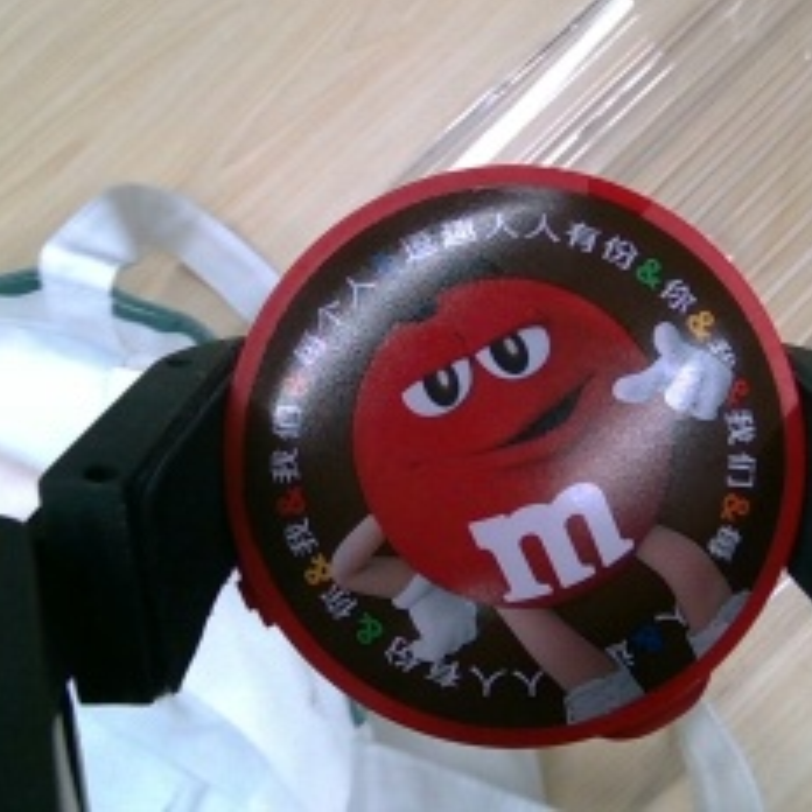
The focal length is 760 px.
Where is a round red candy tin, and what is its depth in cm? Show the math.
Pixel: (516, 421)
Edges: (516, 169), (516, 743)
Size in pixels = 743 − 169 = 574 px
Actual size ≈ 5.7 cm
Depth = focal length × actual size ÷ size in pixels = 760 × 5.7 ÷ 574 = 7.5 cm
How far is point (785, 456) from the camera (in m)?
0.07
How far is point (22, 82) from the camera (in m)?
0.33
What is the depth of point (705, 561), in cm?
7.4
